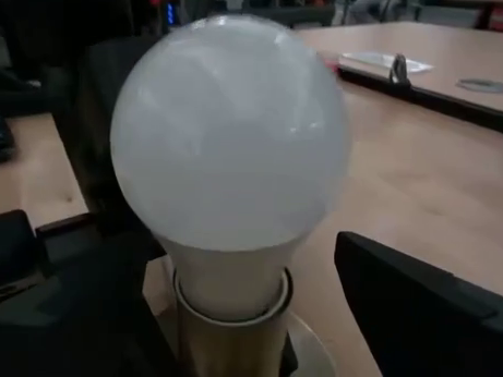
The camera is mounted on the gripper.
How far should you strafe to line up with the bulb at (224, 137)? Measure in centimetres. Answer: Left: 0.6 centimetres.
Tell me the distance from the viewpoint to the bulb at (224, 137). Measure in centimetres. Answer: 7.4 centimetres.
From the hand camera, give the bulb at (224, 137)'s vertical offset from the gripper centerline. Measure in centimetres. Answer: Up: 3.8 centimetres.
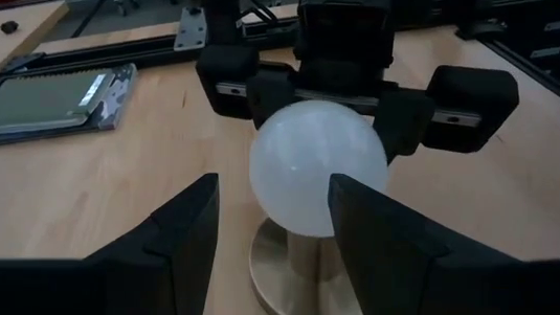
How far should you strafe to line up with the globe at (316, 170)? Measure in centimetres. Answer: Right: 1.9 centimetres.
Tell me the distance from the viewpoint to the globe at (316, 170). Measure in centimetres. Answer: 13.8 centimetres.
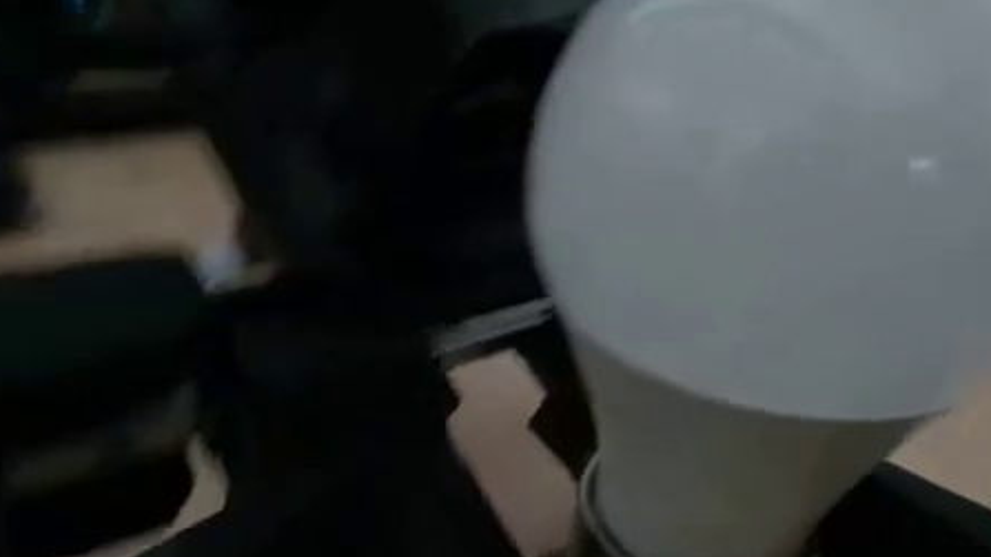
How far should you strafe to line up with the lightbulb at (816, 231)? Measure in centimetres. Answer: Right: 1.5 centimetres.
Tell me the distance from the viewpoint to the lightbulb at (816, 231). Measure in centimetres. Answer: 6.2 centimetres.
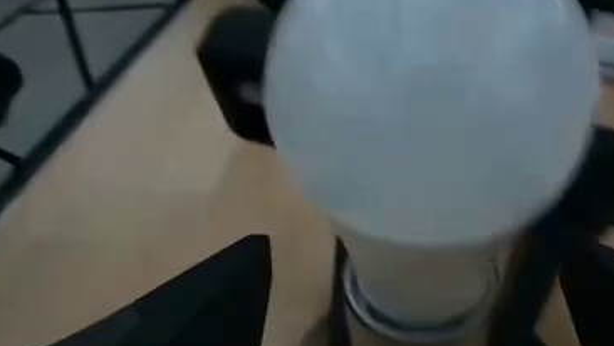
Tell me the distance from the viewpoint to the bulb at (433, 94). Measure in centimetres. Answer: 8.1 centimetres.
